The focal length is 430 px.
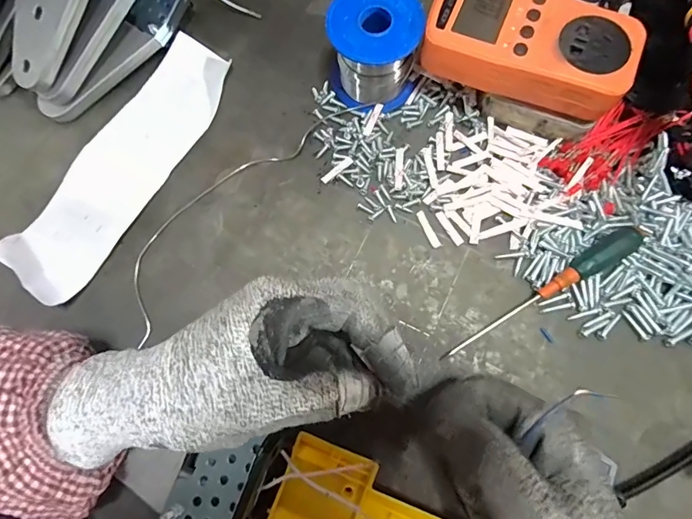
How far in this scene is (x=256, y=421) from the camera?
18.3 centimetres

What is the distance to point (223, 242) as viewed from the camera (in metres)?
0.302

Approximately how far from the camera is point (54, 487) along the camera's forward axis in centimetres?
20.4

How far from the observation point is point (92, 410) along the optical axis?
0.621 ft

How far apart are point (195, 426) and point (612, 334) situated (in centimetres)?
25.5

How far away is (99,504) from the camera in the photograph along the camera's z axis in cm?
26.1

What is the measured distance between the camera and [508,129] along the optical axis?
306mm

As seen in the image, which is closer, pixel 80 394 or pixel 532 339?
pixel 80 394

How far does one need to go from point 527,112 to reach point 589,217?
0.083 meters

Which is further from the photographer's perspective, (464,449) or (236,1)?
(236,1)

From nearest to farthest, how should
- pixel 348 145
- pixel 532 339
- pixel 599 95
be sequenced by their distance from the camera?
1. pixel 599 95
2. pixel 532 339
3. pixel 348 145

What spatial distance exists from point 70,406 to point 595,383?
0.289 m

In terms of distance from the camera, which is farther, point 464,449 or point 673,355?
point 673,355

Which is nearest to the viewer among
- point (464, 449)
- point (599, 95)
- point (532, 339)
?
point (464, 449)

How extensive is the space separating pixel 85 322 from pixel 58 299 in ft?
0.072

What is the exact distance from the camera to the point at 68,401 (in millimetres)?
192

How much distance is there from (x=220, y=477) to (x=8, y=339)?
0.130 meters

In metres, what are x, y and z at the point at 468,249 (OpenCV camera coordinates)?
(0.085, -0.007, 0.296)

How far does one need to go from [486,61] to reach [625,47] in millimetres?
83

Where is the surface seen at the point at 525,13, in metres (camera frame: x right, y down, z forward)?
(0.112, -0.154, 0.259)

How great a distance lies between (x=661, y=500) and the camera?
0.258 metres

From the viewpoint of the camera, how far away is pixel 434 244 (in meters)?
0.296

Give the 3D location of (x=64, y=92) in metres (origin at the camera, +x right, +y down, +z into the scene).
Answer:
(-0.202, -0.121, 0.305)
